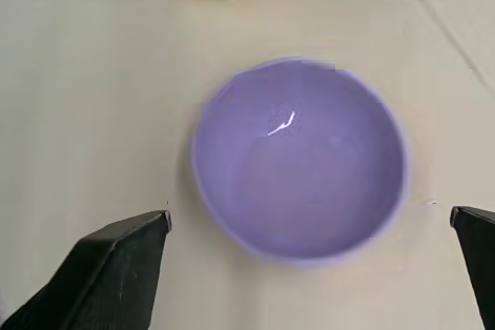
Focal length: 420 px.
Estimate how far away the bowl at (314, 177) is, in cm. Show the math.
True size ~ 12.9 cm
Edge pixels: (225, 84), (371, 236)
Size in pixels = sqrt((371 - 225)**2 + (236 - 84)**2) = 211 px
Distance from the camera = focal length * true size / size in pixels = 420 * 12.9 / 211 = 25.7 cm
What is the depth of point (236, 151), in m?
0.27
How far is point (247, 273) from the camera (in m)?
0.26
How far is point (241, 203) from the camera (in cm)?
26.2
